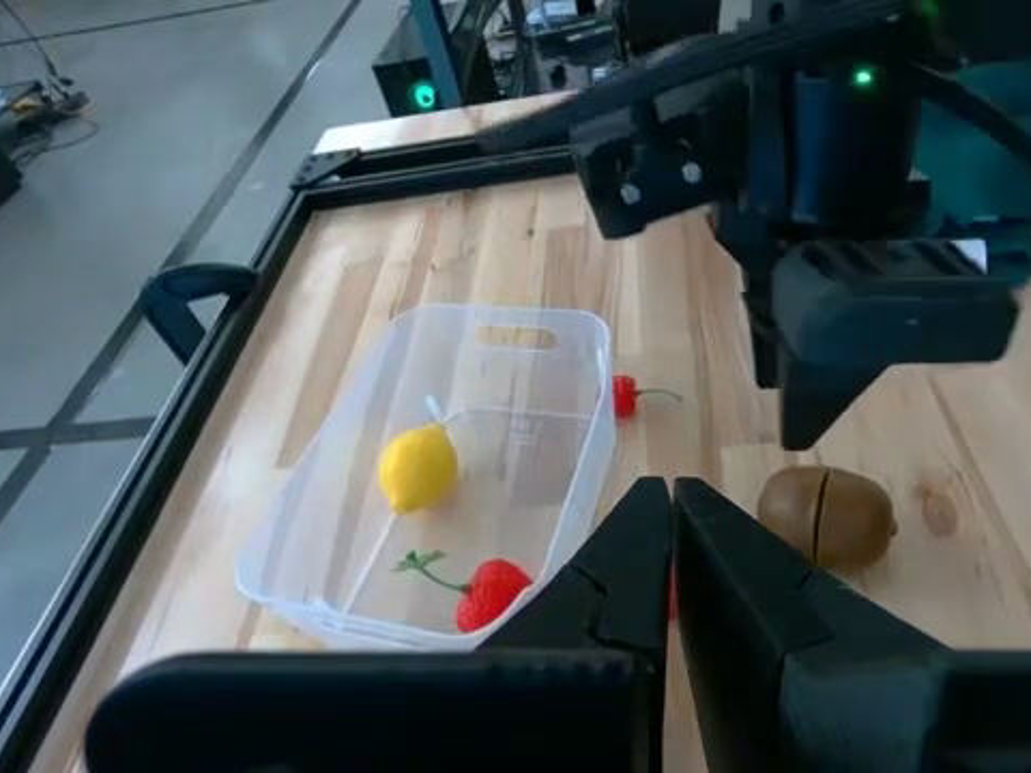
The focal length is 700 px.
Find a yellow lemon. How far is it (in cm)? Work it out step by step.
Pixel: (419, 467)
Opposite edges: (383, 486), (454, 451)
Span in the image = sqrt((454 - 383)^2 + (486 - 451)^2) = 79 px
True span ≈ 4.6 cm
Distance = focal length * true span / span in the image = 700 * 4.6 / 79 = 40.8 cm
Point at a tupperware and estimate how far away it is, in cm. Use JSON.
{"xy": [323, 516], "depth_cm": 43.2}
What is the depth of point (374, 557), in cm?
40.5
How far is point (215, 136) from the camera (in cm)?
308.6
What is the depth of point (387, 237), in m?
0.648
